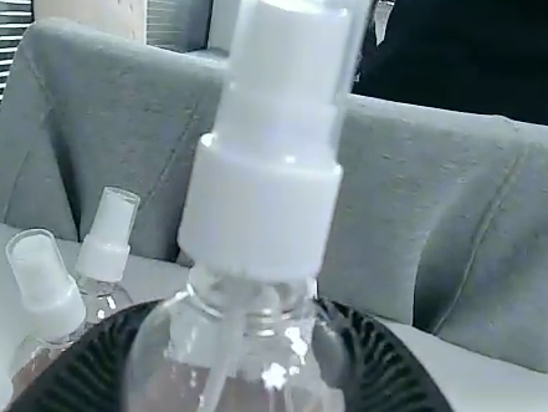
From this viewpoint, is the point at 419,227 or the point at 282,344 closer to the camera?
the point at 282,344

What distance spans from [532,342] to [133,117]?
0.39m

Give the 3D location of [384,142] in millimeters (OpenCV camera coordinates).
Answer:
(88, -51, 454)

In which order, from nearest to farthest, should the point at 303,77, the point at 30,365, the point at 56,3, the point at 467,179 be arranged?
1. the point at 303,77
2. the point at 30,365
3. the point at 467,179
4. the point at 56,3

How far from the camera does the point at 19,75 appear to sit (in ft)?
1.50

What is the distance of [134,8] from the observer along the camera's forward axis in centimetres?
151.2

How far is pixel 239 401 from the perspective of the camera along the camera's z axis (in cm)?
8.6

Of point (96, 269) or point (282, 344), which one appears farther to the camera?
point (96, 269)

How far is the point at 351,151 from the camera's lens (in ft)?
1.51

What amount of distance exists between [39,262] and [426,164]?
0.33m

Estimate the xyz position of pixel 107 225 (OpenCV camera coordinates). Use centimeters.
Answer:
(-7.9, 0.9, 26.3)

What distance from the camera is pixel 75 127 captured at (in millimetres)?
495

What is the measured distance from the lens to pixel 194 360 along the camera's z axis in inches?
3.52

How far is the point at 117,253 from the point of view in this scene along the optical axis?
26.8cm

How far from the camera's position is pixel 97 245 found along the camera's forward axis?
26.3cm

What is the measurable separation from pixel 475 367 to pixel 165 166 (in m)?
0.32

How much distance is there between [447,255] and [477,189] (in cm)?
6.5

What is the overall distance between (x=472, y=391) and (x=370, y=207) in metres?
0.16

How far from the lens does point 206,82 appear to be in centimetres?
47.3

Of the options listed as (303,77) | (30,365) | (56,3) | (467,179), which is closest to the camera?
(303,77)

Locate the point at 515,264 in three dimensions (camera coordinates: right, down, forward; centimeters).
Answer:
(19.9, 4.9, 47.3)

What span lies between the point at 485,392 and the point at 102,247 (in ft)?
1.08

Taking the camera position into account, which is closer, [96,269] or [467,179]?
[96,269]
